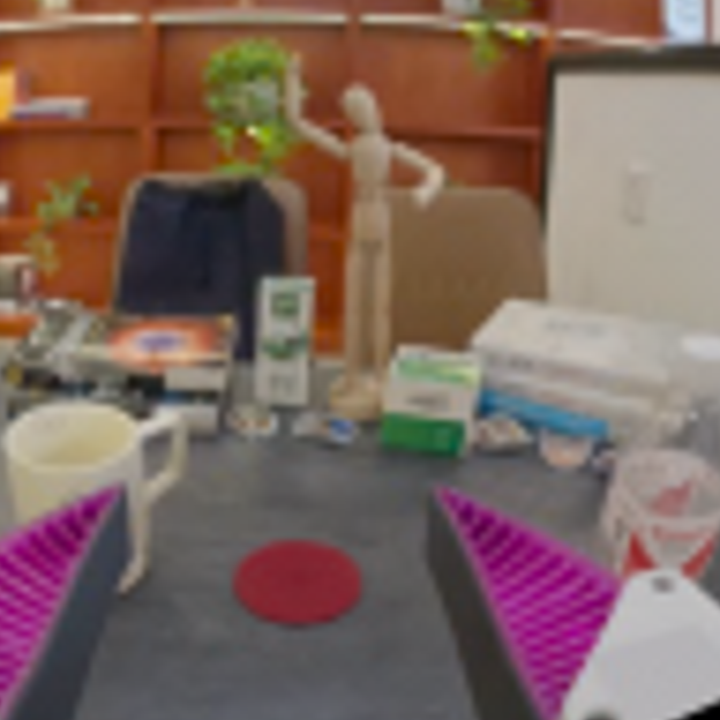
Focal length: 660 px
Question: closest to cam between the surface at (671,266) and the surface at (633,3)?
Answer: the surface at (671,266)

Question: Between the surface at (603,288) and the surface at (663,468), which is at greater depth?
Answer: the surface at (603,288)

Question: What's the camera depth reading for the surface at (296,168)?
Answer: about 2.48 metres

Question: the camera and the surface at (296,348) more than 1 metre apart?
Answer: no

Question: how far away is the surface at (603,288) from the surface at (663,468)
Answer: about 1.05 metres

